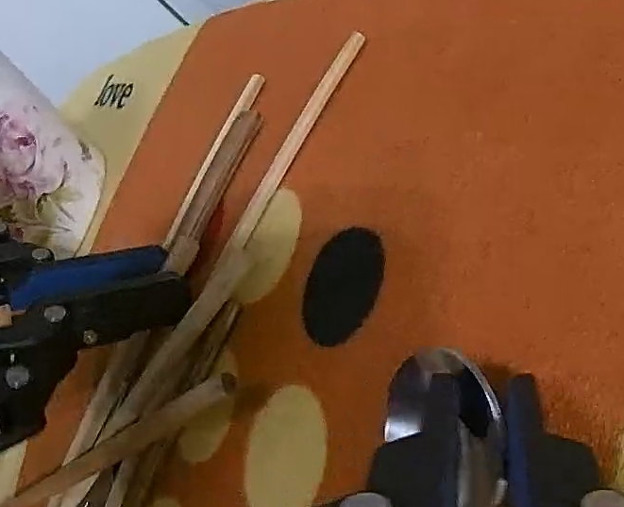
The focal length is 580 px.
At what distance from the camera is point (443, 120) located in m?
0.172

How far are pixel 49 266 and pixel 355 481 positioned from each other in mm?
123

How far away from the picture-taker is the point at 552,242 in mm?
133

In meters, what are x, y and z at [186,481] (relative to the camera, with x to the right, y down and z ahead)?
(-0.045, 0.074, 0.181)

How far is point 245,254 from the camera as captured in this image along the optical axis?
0.203 metres

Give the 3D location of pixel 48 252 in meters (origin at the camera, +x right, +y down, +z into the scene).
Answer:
(-0.097, 0.000, 0.196)

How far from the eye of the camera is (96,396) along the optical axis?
21.9cm

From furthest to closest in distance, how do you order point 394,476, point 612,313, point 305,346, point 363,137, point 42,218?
point 42,218
point 363,137
point 305,346
point 612,313
point 394,476

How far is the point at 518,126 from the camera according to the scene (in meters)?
0.154

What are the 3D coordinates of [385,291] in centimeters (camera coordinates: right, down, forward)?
(2.0, 1.0, 15.9)

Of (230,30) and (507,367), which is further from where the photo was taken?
(230,30)

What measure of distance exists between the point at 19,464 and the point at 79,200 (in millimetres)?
140

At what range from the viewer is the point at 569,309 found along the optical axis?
0.124 metres

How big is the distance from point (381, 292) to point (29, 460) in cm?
21.4

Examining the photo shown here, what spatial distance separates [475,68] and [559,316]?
0.089 meters

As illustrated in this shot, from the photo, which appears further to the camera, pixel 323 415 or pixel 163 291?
pixel 163 291

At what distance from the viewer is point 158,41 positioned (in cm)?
35.6

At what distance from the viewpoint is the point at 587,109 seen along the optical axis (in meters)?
0.141

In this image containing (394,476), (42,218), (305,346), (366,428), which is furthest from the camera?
(42,218)

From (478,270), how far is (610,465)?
60mm

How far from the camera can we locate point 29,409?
139 millimetres

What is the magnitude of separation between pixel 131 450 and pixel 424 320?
11.6cm

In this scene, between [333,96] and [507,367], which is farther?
[333,96]
